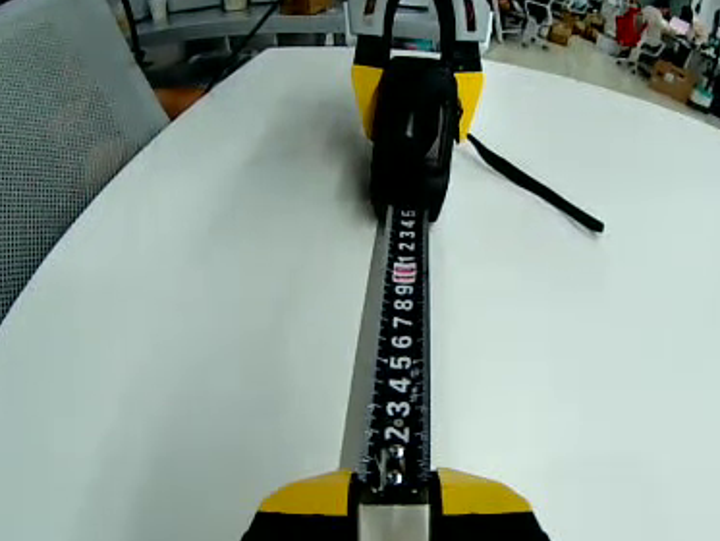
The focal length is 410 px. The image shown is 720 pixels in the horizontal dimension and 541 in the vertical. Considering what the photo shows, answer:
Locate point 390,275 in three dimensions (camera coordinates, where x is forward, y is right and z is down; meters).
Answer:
(0.187, 0.014, 0.002)

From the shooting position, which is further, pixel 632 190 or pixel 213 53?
pixel 213 53

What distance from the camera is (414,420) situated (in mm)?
132

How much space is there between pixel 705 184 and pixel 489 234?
32.5cm

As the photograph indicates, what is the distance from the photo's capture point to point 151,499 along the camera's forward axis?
5.02 inches

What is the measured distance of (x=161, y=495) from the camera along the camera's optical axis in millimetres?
129

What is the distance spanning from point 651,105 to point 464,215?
540mm

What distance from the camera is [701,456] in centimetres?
13.1

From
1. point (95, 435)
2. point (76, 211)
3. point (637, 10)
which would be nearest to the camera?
point (95, 435)

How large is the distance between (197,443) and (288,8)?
1084 mm

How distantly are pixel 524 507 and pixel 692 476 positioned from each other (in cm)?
13.2

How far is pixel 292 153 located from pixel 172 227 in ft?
0.366

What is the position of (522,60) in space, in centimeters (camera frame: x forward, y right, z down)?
(305.1, 137.0, -186.7)

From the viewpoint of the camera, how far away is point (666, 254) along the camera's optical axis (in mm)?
237

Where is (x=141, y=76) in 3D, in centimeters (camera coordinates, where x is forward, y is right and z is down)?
(33.0, -22.1, -18.9)

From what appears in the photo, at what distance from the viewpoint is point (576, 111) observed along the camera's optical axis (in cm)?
42.3

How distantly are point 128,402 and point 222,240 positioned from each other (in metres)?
0.111

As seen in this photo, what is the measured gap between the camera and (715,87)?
2.742 m

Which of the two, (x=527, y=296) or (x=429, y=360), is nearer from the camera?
(x=429, y=360)

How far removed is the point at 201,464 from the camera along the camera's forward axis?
0.461ft

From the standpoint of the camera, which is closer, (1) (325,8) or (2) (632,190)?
(2) (632,190)

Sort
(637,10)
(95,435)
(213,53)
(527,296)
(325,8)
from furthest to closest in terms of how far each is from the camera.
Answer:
(637,10) → (213,53) → (325,8) → (527,296) → (95,435)

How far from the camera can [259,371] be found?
17.2 centimetres
